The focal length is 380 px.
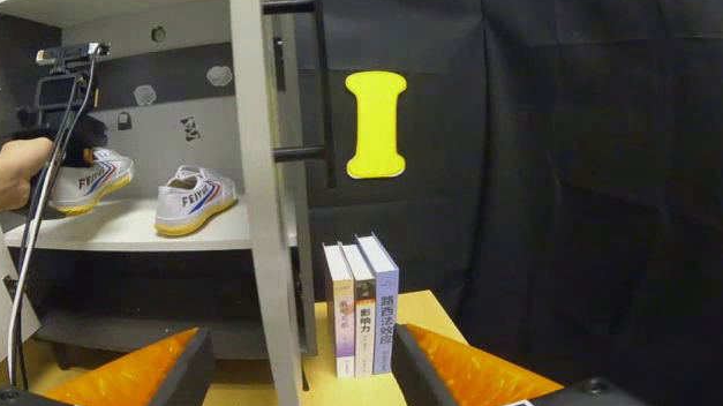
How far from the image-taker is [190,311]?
0.574m

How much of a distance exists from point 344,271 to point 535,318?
0.736 m

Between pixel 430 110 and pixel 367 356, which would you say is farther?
pixel 430 110

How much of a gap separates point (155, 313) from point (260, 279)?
0.501 metres

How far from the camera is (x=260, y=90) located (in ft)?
0.552

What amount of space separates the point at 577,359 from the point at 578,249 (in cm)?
34.9

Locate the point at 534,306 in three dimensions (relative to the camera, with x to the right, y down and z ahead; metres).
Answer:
(0.532, 0.359, 0.991)

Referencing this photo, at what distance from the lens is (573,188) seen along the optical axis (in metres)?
0.825

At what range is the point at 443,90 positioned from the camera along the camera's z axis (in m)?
1.031

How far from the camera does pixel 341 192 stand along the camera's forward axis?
1021mm

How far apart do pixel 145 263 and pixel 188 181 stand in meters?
0.350

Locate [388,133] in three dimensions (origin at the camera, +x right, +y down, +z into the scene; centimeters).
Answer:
(7.8, -21.9, 101.3)

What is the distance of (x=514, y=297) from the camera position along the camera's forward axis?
3.533ft

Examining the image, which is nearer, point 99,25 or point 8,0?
point 8,0

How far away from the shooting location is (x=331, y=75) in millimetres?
920

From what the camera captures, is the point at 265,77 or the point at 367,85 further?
the point at 367,85

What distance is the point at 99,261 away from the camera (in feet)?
2.264

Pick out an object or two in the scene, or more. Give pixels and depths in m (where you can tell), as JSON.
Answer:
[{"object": "placed shoe", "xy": [195, 196], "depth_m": 0.487}, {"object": "held shoe", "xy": [90, 180]}, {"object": "shelf", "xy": [136, 230], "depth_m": 0.479}]
